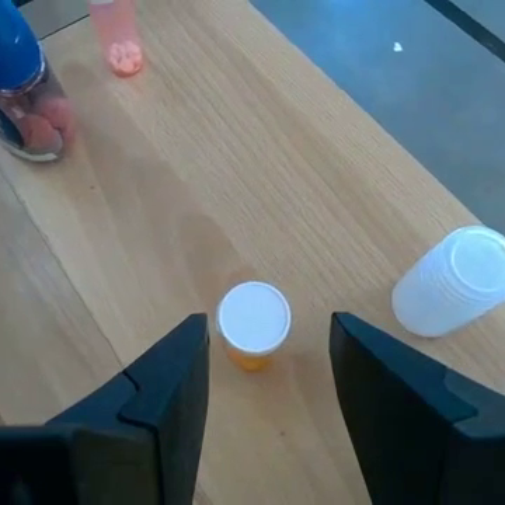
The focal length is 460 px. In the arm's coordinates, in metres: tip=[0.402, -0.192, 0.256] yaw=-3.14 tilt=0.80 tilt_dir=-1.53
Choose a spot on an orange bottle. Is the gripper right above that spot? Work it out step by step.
Orange bottle: at (253, 323)
Where the gripper would land: (264, 397)
Gap right in the image ≈ -0.005 m
Gap up in the image ≈ 0.018 m
Image right, in the arm's axes = (cos(yaw), sin(yaw)) = (cos(-3.14), sin(-3.14)) = (-1.000, -0.002)
Image up, in the arm's axes = (-sin(yaw), cos(yaw)) = (0.002, -1.000)
Move = gap right * image right + gap up * image up = -0.005 * (-1.000, -0.002) + 0.018 * (0.002, -1.000) = (0.005, -0.018) m
Target = tip + move = (0.402, -0.192) + (0.005, -0.018) = (0.407, -0.210) m
Length of the move = sqrt(0.005^2 + (-0.018)^2) = 0.019 m
Lined up (within 0.02 m)? 0.019 < 0.02, so yes
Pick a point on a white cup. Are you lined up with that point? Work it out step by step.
White cup: at (459, 278)
Where the gripper would land: (264, 397)
Gap right in the image ≈ 0.073 m
Gap up in the image ≈ 0.036 m
Image right, in the arm's axes = (cos(yaw), sin(yaw)) = (cos(-3.14), sin(-3.14)) = (-1.000, -0.002)
Image up, in the arm's axes = (-sin(yaw), cos(yaw)) = (0.002, -1.000)
Move = gap right * image right + gap up * image up = 0.073 * (-1.000, -0.002) + 0.036 * (0.002, -1.000) = (-0.073, -0.036) m
Target = tip + move = (0.402, -0.192) + (-0.073, -0.036) = (0.329, -0.228) m
Length of the move = sqrt((-0.073)^2 + (-0.036)^2) = 0.081 m
Lined up (within 0.02 m)? 0.081 >= 0.02, so no
